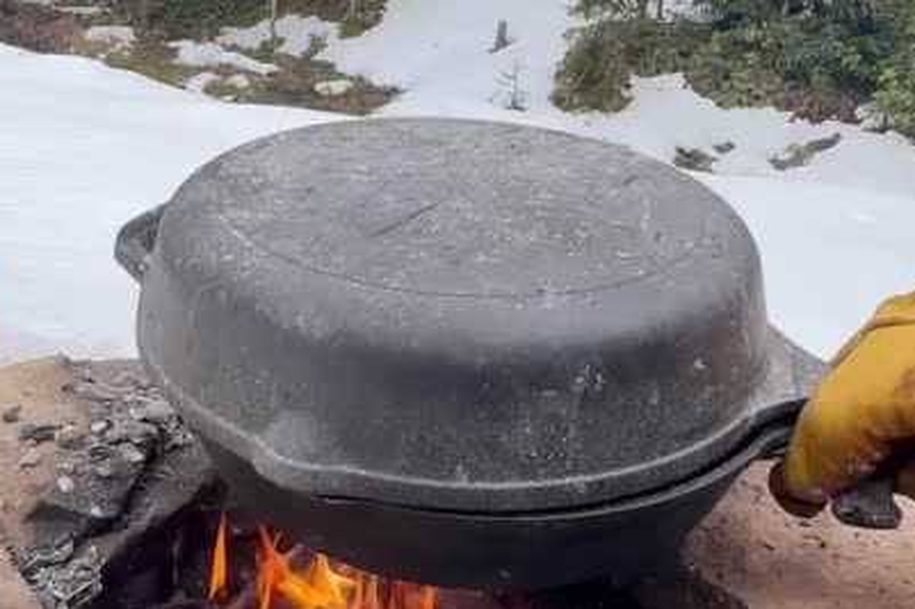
what depth is the black pot lid at pixel (x=459, y=315) at
Roughly is fine.
Somewhere near 800 millimeters.
